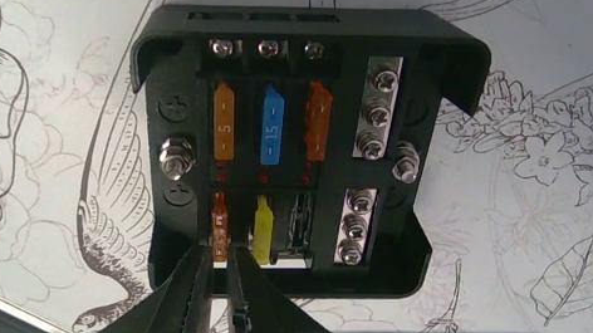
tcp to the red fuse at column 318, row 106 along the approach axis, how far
1.9cm.
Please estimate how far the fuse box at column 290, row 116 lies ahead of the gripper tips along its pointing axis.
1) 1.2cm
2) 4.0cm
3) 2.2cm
3
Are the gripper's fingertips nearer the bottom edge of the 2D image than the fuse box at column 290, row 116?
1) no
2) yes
2
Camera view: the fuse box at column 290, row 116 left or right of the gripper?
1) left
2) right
2
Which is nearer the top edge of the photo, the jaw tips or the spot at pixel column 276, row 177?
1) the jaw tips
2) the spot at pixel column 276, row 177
2
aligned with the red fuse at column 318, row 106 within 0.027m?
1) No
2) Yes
1
